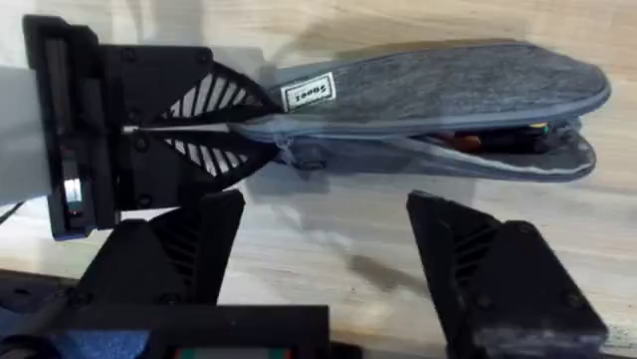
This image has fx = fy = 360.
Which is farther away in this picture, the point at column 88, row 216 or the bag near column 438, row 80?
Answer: bag near column 438, row 80
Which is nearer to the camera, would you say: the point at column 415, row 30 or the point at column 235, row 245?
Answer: point at column 415, row 30
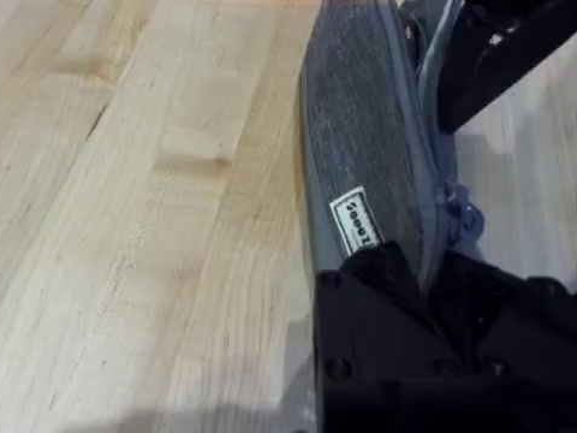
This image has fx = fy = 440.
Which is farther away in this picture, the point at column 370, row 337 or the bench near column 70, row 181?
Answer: bench near column 70, row 181
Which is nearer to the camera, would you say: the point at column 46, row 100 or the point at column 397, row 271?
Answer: point at column 397, row 271
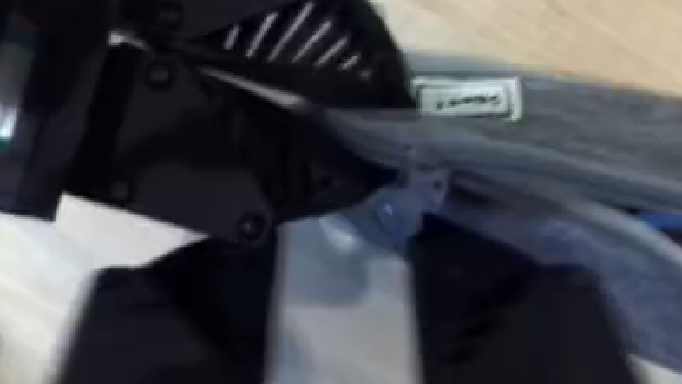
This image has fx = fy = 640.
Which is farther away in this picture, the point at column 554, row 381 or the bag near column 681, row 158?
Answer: bag near column 681, row 158
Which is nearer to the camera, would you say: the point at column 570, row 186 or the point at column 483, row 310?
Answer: point at column 483, row 310
